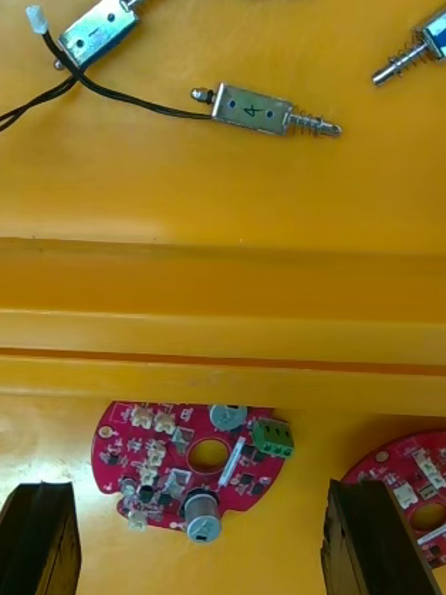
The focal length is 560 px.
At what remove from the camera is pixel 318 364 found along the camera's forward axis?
192mm

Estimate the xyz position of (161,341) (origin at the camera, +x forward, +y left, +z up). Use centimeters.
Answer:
(18.7, 2.1, -1.4)

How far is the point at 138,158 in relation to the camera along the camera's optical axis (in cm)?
22.8

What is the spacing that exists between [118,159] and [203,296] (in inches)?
2.86

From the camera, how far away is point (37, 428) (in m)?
0.27

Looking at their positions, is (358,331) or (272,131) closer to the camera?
(358,331)

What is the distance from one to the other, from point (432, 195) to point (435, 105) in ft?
0.12

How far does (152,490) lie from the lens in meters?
0.27

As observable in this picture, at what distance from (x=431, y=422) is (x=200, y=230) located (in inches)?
5.56

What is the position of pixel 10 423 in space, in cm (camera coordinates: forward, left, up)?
(27.1, 10.2, -6.0)

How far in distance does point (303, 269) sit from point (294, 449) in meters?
0.10

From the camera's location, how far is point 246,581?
307 millimetres

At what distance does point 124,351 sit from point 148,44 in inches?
4.74

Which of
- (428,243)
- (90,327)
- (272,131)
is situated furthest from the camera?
(428,243)

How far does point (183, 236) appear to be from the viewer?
240 mm

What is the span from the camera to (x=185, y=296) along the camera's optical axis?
7.90 inches

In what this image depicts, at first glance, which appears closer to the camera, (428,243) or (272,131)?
(272,131)

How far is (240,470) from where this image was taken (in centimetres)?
27.6

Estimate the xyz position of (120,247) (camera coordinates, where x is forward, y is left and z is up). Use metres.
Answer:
(0.239, 0.044, 0.022)

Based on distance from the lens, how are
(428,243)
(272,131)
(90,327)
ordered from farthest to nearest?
(428,243) > (272,131) > (90,327)

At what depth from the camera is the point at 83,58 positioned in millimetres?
200

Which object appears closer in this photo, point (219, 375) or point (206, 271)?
point (219, 375)

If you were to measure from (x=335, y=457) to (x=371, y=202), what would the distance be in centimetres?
12.5
